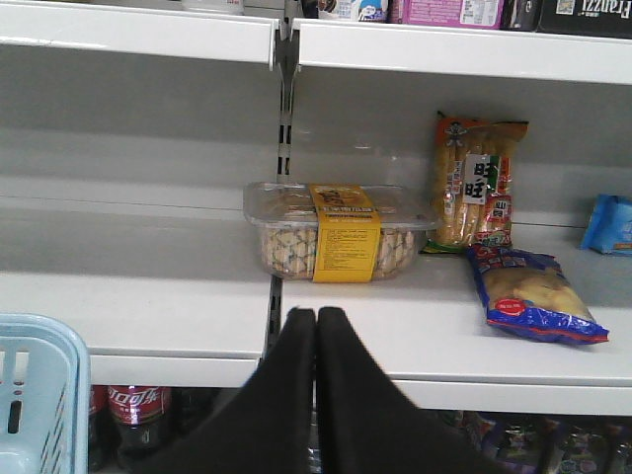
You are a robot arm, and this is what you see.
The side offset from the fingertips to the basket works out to 8.1 inches left.
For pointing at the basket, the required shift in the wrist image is down.
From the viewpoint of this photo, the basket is 14.8 inches away.
